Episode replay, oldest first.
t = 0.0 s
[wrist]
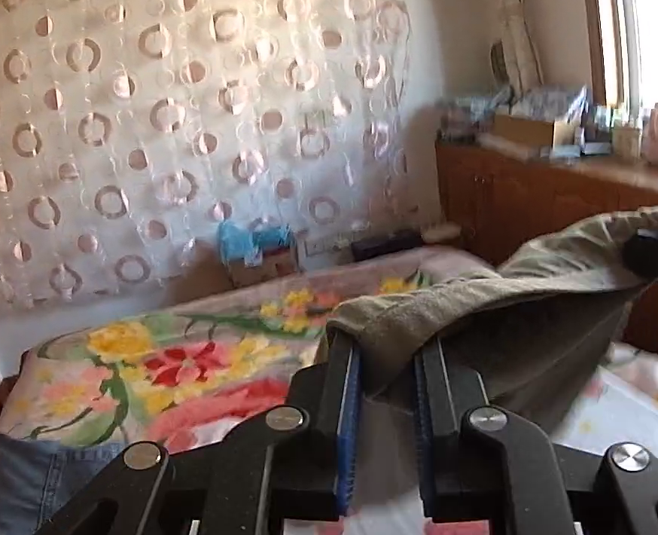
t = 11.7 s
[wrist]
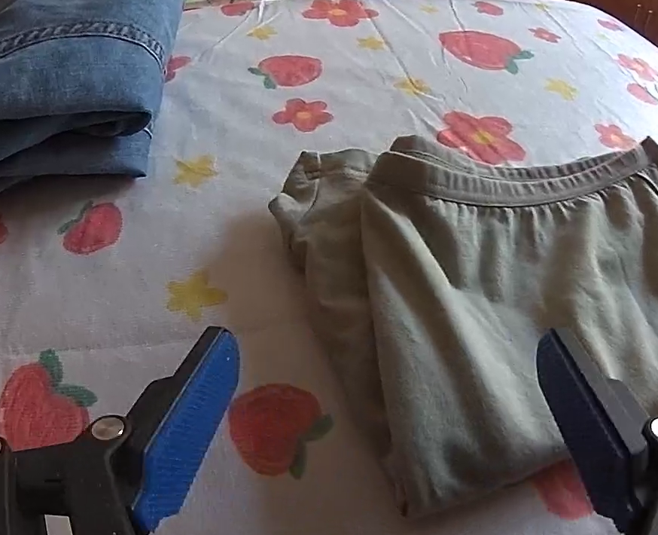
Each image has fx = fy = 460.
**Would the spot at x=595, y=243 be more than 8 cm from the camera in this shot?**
yes

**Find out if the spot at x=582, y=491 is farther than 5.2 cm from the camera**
yes

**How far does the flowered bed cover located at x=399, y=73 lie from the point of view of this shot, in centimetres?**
29

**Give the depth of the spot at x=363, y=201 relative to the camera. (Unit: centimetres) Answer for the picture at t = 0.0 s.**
210

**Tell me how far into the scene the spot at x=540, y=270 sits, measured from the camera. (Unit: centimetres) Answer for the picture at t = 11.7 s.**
17

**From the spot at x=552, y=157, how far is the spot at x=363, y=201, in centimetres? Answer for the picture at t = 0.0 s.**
88

